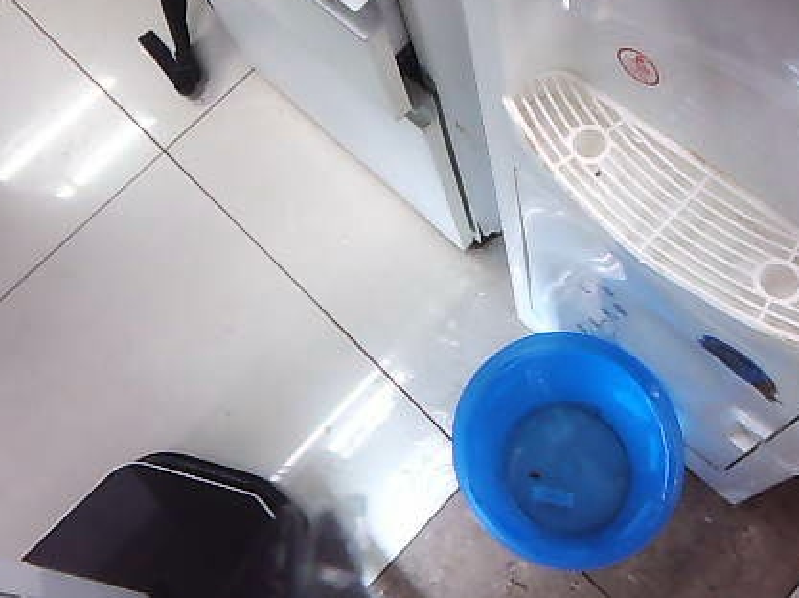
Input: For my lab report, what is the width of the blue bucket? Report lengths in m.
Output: Approx. 0.208 meters
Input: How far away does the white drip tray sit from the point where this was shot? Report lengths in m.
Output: Approx. 0.460 meters
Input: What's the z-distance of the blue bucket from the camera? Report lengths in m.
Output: Approx. 0.917 meters
